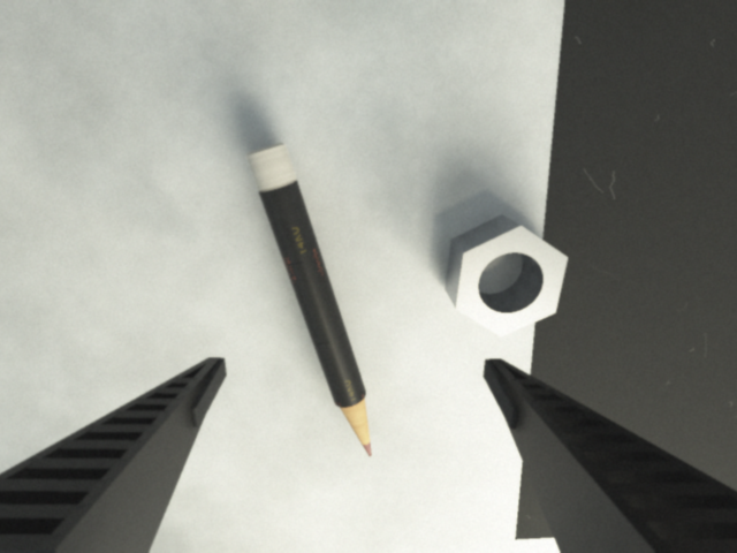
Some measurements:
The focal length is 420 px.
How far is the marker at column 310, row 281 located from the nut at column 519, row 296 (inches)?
around 3.3 in
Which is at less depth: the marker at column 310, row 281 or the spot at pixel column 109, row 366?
the marker at column 310, row 281
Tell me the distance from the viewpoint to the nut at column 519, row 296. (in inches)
around 6.8 in
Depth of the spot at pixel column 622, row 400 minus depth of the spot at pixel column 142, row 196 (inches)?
around 1.7 in
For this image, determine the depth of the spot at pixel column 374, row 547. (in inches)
around 9.2 in
